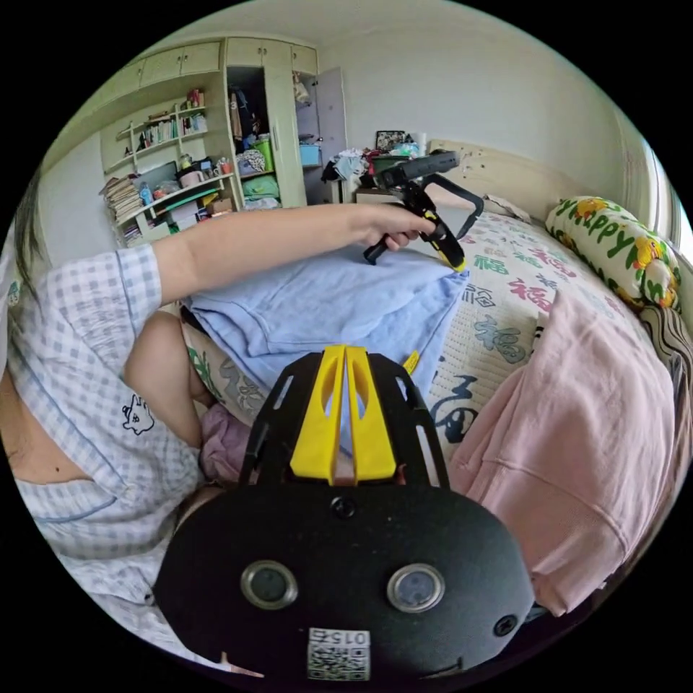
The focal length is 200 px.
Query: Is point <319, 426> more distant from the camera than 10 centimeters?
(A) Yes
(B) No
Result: (B) No
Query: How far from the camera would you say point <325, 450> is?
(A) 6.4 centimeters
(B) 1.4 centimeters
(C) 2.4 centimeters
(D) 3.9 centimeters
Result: (A) 6.4 centimeters
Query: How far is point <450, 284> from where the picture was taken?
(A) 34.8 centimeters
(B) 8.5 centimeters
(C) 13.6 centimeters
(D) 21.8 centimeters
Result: (A) 34.8 centimeters
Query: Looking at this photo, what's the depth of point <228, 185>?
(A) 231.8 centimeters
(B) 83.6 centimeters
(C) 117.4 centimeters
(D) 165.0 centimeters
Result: (D) 165.0 centimeters
